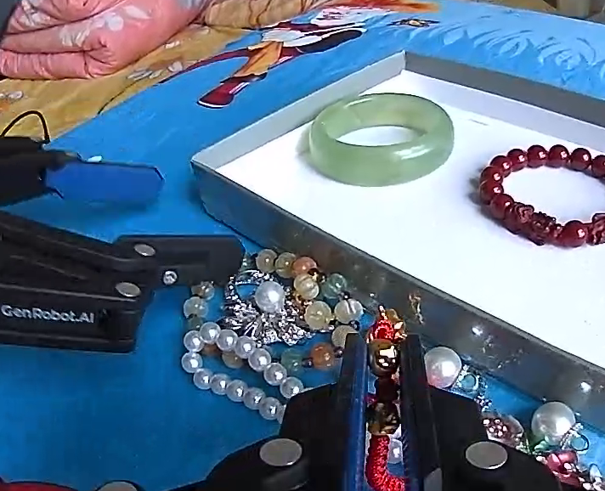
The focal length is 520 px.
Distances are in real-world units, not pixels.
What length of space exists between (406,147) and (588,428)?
0.154m

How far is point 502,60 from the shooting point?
37.7 centimetres

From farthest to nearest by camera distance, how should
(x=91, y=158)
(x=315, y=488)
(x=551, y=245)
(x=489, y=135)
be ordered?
(x=91, y=158)
(x=489, y=135)
(x=551, y=245)
(x=315, y=488)

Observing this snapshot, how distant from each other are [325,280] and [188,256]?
0.051 meters

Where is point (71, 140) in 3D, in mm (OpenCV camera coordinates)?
(-184, -80, 380)

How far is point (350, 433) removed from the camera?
0.263 feet

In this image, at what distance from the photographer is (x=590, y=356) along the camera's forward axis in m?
0.160

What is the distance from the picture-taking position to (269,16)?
1063 millimetres

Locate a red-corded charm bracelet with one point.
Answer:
[386,383]

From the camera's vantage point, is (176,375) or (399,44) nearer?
(176,375)

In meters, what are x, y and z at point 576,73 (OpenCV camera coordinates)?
(0.207, -0.133, 0.347)

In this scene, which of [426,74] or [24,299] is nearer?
[24,299]

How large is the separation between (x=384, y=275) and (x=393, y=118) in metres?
0.155

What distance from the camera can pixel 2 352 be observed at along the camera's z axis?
8.44 inches

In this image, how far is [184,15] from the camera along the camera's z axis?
1.166 metres

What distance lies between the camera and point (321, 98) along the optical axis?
0.293m

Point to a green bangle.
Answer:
[379,149]

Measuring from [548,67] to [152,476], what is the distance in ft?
1.251

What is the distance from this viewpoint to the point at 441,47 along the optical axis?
417 mm
